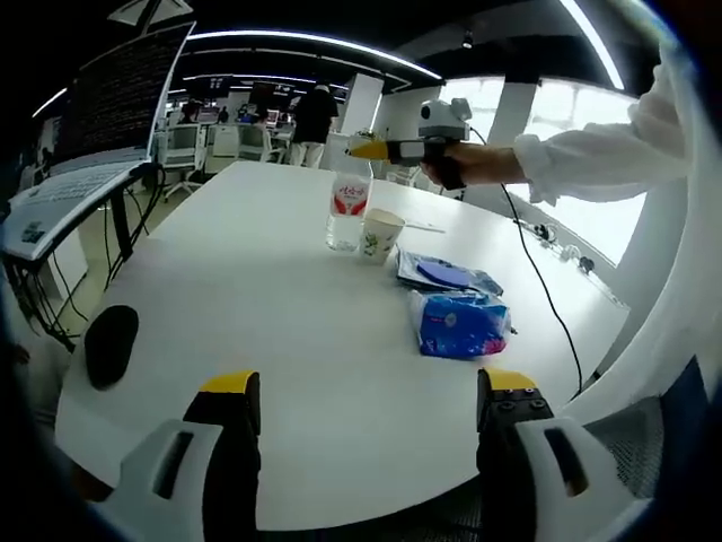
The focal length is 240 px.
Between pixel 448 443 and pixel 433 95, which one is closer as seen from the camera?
pixel 448 443

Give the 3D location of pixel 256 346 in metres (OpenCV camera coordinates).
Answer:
(-0.116, 0.080, 0.220)

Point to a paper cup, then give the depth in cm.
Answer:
(381, 236), 39.1 cm

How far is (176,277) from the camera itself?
25.4 cm

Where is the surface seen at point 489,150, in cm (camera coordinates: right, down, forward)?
(19.0, -18.5, 30.6)

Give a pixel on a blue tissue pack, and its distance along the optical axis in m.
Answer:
(464,325), 0.294 m

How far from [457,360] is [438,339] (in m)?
0.04

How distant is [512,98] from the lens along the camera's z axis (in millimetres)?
2158

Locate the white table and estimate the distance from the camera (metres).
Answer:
(249, 328), 0.235 metres

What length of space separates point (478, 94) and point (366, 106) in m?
3.00

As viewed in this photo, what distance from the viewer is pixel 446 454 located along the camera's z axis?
16.3 cm

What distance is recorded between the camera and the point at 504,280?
1.739 ft

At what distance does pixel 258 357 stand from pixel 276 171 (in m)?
0.86

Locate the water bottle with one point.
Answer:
(348, 210)

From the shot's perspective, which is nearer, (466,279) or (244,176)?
(466,279)

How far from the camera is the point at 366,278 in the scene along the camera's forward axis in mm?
379

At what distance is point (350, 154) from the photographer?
0.29 meters

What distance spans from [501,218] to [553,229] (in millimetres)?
649

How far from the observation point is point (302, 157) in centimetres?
254.5

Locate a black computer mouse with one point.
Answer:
[111,342]

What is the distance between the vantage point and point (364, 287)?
1.175ft
